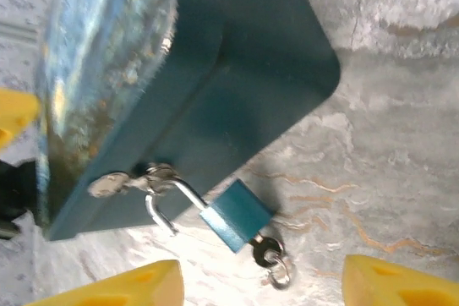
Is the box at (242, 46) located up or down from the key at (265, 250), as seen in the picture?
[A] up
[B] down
[A] up

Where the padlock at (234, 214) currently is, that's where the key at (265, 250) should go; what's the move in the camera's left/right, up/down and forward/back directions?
Left: 0.014 m, up: 0.018 m and back: 0.007 m

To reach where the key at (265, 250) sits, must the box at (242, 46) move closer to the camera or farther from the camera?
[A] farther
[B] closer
[A] farther

